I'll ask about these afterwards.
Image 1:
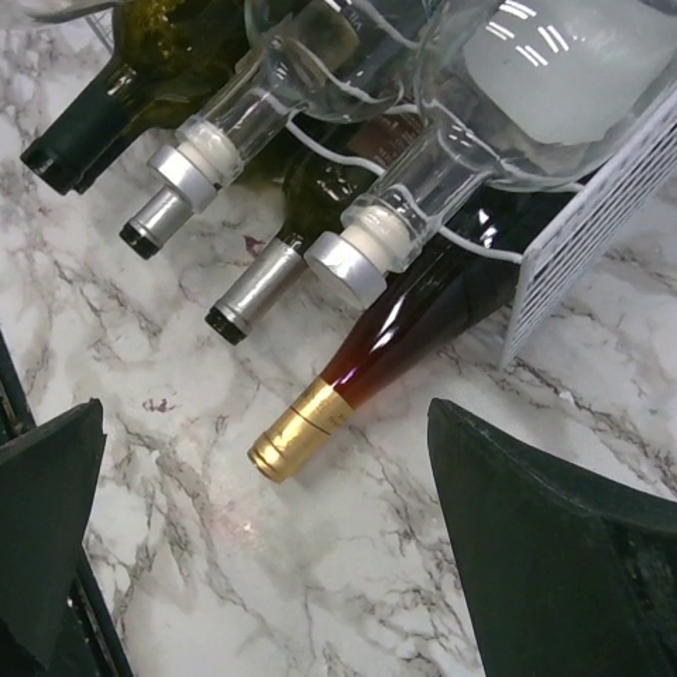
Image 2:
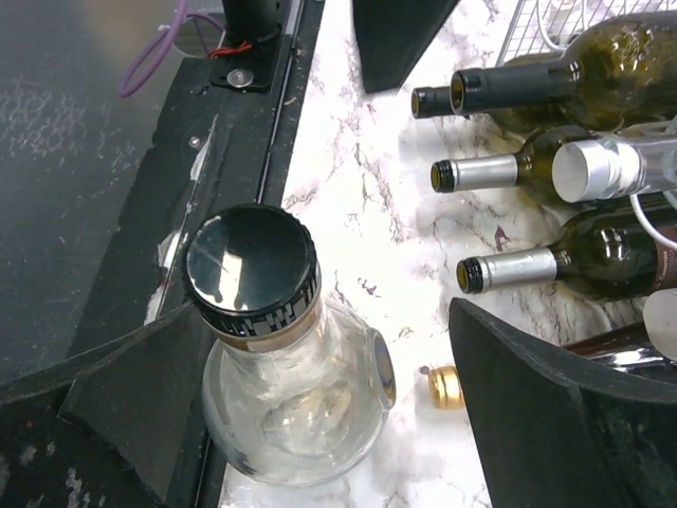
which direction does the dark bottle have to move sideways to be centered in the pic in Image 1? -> right
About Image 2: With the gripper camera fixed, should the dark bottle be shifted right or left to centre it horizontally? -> left
